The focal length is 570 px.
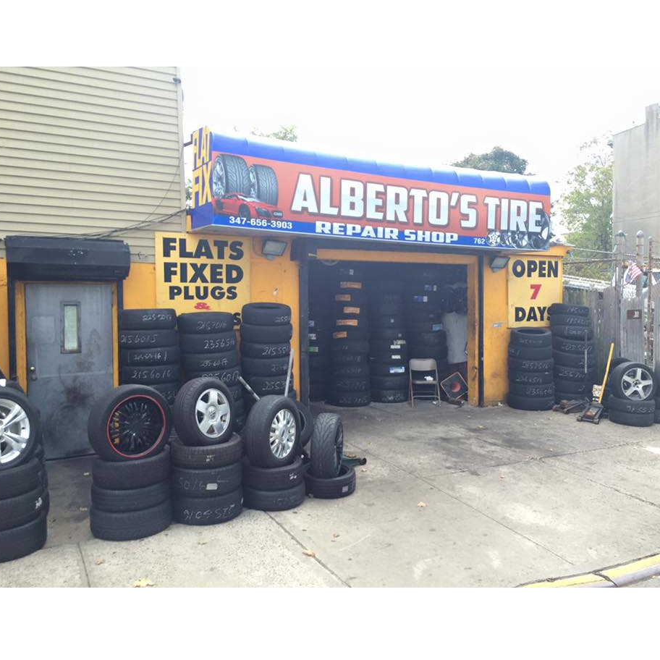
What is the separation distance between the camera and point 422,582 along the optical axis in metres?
4.39

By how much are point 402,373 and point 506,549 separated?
710 cm

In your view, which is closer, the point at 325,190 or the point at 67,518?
the point at 67,518

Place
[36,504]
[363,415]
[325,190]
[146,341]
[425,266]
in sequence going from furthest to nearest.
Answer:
[425,266] > [363,415] > [325,190] > [146,341] > [36,504]

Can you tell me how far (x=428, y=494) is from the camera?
254 inches

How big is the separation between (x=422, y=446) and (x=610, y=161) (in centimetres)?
4236

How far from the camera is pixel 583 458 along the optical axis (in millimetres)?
7947

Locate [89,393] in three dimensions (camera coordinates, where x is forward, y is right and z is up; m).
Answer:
(7.81, -3.30, -0.87)

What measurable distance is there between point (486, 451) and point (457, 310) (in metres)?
5.06

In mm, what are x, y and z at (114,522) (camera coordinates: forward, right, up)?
(5140, -1941, -1738)

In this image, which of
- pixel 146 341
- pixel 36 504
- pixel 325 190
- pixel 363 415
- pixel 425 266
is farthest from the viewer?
pixel 425 266

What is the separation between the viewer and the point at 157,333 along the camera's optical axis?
727 cm

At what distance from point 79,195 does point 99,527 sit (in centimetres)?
450

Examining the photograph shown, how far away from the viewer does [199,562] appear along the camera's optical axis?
4.67 meters

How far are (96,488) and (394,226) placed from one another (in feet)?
20.0

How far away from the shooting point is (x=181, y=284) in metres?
8.28

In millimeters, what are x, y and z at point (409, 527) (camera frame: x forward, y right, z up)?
(5493, 767, -1891)

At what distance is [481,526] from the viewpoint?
5527 mm

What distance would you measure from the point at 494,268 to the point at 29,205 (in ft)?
27.5

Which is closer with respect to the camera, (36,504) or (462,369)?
(36,504)

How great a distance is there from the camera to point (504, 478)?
7.01 m

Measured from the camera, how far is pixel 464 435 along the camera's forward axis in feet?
30.3

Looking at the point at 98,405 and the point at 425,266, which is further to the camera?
the point at 425,266
